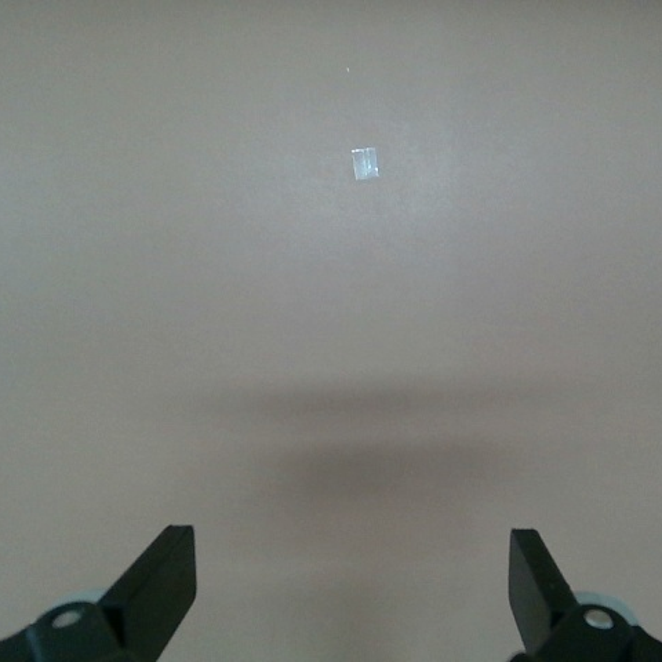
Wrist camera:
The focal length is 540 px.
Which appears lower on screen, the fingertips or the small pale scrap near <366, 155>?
the fingertips

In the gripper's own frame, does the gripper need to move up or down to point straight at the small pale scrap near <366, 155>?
up

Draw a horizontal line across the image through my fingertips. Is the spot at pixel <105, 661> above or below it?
below

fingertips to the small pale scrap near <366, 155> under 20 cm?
nope

